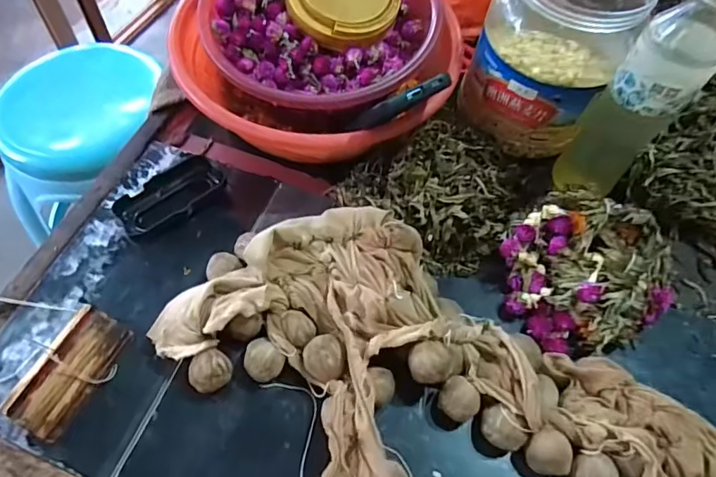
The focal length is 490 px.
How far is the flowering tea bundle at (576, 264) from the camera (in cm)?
43.5
